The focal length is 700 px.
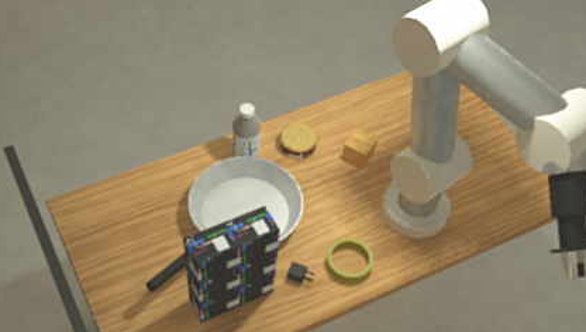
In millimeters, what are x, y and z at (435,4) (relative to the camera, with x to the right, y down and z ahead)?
(230, -260, 1190)

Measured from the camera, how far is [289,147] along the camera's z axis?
5.163 ft

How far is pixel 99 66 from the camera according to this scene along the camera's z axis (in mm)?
2611

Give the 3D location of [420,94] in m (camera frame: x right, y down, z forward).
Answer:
(0.221, -0.123, 1.269)

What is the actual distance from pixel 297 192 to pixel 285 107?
108.9 centimetres

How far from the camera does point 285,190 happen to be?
4.987ft

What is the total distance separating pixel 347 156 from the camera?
1.587 m

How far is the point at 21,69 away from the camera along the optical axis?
2.576m

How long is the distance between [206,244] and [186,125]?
4.368 ft

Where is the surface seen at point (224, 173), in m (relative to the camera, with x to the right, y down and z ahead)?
(-0.151, 0.017, 1.531)

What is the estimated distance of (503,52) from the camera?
120.6 centimetres

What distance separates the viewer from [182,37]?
2.742 m

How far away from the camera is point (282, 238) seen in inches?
55.37

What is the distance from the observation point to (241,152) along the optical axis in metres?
1.542
